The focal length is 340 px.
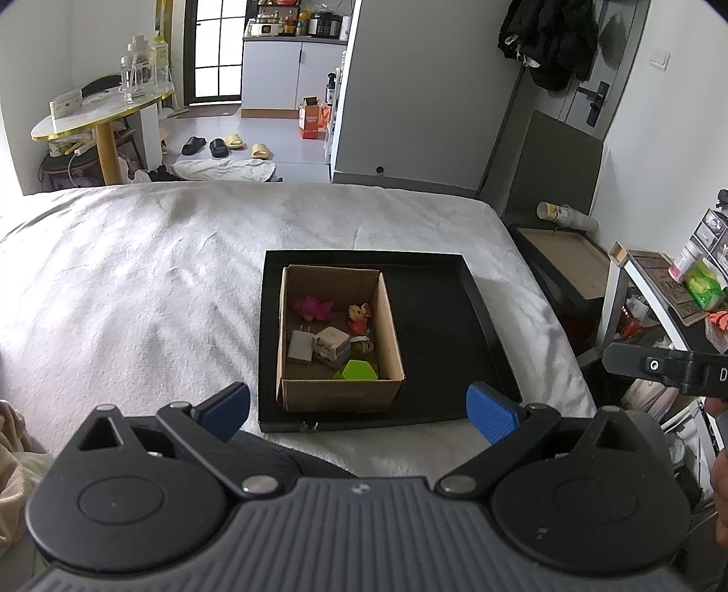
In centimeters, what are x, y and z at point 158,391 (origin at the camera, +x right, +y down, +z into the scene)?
(-31.5, 13.8, 45.2)

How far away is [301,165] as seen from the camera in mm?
2069

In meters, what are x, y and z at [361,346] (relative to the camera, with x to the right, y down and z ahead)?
(0.003, 0.066, 0.530)

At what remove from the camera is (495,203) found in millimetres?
1874

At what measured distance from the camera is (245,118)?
8.465ft

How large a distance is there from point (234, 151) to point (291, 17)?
5.075 feet

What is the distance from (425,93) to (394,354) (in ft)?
5.44

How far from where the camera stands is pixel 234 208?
815 millimetres

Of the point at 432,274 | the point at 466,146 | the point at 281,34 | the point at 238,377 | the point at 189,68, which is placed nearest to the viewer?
the point at 238,377

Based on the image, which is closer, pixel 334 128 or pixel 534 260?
pixel 534 260

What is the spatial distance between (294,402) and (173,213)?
25.45 inches

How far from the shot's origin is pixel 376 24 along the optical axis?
1257 millimetres

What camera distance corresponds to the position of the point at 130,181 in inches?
46.95

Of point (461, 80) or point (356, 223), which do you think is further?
point (461, 80)

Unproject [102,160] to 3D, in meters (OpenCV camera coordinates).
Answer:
(-0.967, -0.538, 0.920)

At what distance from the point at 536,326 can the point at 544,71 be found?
1276mm

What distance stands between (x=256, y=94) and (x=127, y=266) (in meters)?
2.59

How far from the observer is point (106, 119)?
26.08 inches

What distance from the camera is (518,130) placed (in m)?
1.58

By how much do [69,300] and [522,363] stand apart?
93.6 cm

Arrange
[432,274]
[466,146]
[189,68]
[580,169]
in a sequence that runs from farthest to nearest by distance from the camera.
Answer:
1. [189,68]
2. [466,146]
3. [580,169]
4. [432,274]

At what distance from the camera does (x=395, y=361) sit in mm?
452

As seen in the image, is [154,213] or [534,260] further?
[534,260]
